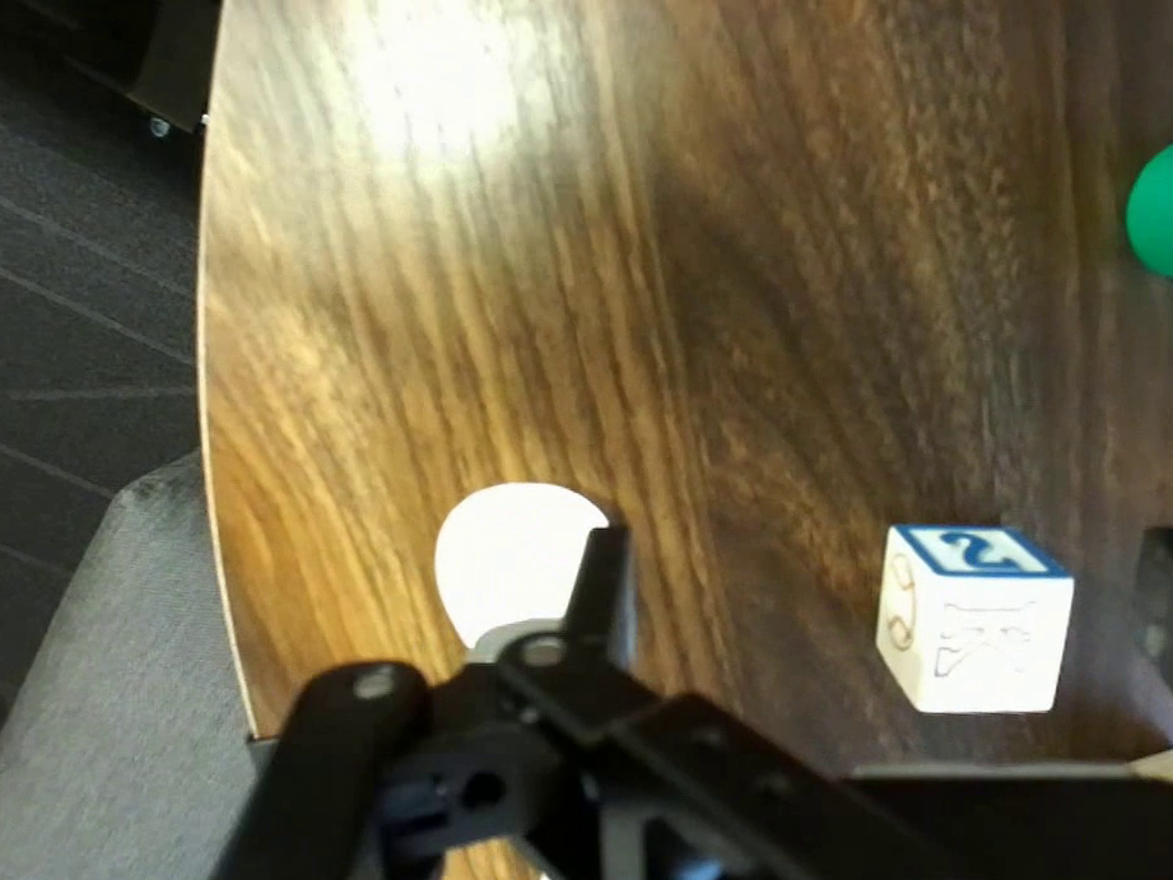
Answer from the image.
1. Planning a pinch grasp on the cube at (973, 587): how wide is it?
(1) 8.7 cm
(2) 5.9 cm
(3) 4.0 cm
(3)
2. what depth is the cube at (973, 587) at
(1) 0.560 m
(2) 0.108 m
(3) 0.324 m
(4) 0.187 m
(4)
